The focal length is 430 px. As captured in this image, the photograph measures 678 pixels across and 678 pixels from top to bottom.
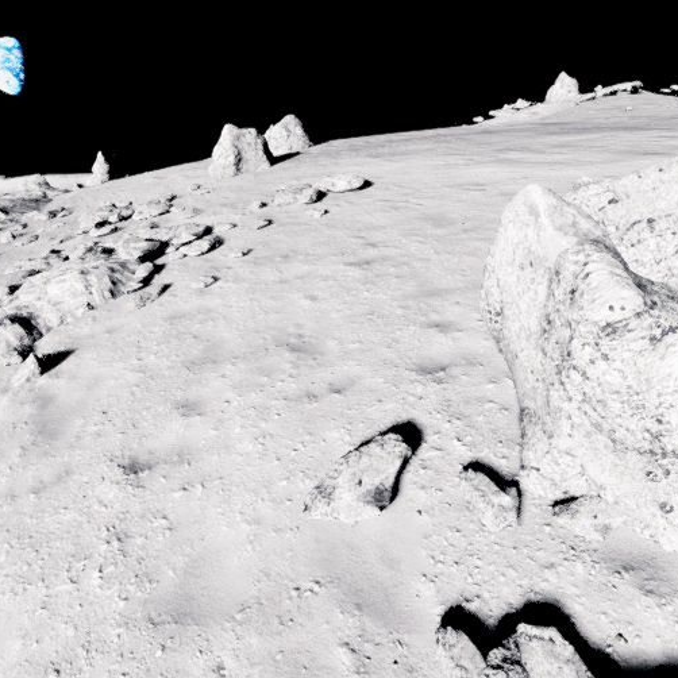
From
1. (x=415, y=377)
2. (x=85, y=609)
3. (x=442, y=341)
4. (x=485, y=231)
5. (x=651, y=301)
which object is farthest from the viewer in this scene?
(x=485, y=231)

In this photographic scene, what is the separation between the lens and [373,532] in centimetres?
434

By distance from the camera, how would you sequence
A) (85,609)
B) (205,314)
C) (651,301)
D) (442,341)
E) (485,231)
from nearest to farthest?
(651,301) → (85,609) → (442,341) → (205,314) → (485,231)

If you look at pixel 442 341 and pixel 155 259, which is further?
pixel 155 259

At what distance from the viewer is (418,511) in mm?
4409

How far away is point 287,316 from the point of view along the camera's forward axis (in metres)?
8.41

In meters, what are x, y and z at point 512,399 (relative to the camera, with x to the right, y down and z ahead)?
(2.23, 0.77, 5.44)

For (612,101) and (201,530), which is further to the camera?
(612,101)

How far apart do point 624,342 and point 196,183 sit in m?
23.4

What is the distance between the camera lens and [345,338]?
7365 mm

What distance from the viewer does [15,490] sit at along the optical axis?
5875 millimetres

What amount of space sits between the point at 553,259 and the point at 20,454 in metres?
7.57

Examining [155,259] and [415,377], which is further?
[155,259]

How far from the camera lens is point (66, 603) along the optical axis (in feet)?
14.4

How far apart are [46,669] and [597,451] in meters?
5.41

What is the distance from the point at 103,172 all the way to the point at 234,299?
1461 inches

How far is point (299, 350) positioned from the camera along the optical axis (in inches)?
289

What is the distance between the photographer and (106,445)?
20.6 ft

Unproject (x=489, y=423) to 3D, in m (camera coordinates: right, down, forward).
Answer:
(1.84, 1.03, 5.19)

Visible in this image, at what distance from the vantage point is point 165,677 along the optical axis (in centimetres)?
365

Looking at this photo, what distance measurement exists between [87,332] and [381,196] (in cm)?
943

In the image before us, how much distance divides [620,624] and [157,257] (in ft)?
43.3

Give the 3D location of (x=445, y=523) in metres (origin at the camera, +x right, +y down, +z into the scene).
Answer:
(1.07, 1.86, 4.26)
